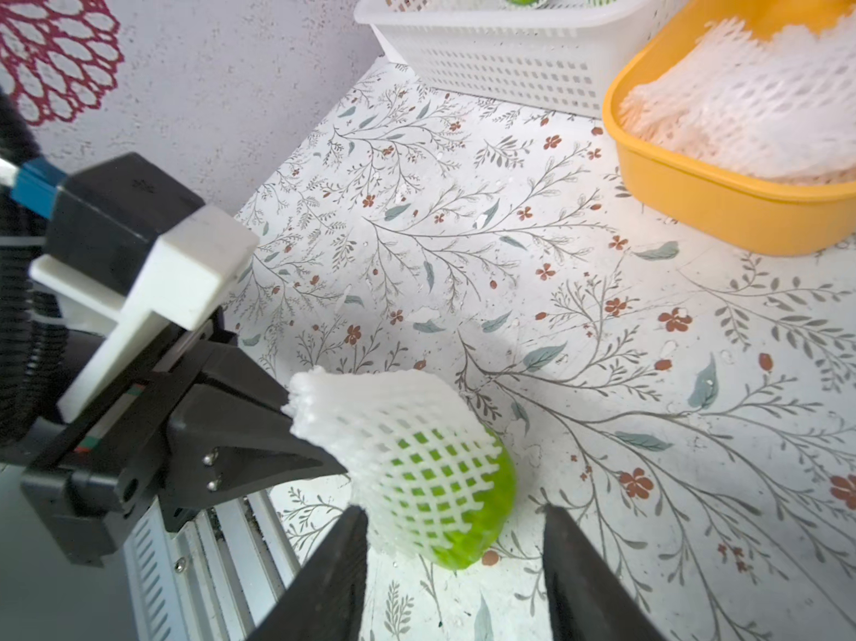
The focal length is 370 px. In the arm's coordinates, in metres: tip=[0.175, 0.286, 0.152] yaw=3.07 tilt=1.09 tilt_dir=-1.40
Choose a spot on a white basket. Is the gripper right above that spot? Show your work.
White basket: pixel (544, 58)
Where the gripper would land: (563, 555)
Offset right in the picture ≈ 0.048 m (as if seen from straight overhead; perspective puts the point's pixel left of the landing spot)
Offset up in the picture ≈ 0.318 m
Picture right, in the arm's axes = (cos(yaw), sin(yaw)) = (cos(3.07), sin(3.07)) = (-0.997, 0.072)
Picture up, in the arm's axes = (-sin(yaw), cos(yaw)) = (-0.072, -0.997)
Move = offset right * picture right + offset up * picture up = 0.048 * (-0.997, 0.072) + 0.318 * (-0.072, -0.997) = (-0.071, -0.314) m
New position = tip + move = (0.175, 0.286) + (-0.071, -0.314) = (0.104, -0.028) m
Length of the move = sqrt((-0.071)^2 + (-0.314)^2) = 0.322 m
Lined up (within 0.02 m)? 0.322 >= 0.02, so no
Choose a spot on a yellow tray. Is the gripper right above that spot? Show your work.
Yellow tray: pixel (774, 219)
Where the gripper would land: (563, 555)
Offset right in the picture ≈ 0.138 m
Offset up in the picture ≈ 0.138 m
Picture right, in the arm's axes = (cos(yaw), sin(yaw)) = (cos(3.07), sin(3.07)) = (-0.997, 0.072)
Picture up, in the arm's axes = (-sin(yaw), cos(yaw)) = (-0.072, -0.997)
Move = offset right * picture right + offset up * picture up = 0.138 * (-0.997, 0.072) + 0.138 * (-0.072, -0.997) = (-0.148, -0.128) m
New position = tip + move = (0.175, 0.286) + (-0.148, -0.128) = (0.027, 0.158) m
Length of the move = sqrt((-0.148)^2 + (-0.128)^2) = 0.196 m
Lined up (within 0.02 m)? 0.196 >= 0.02, so no
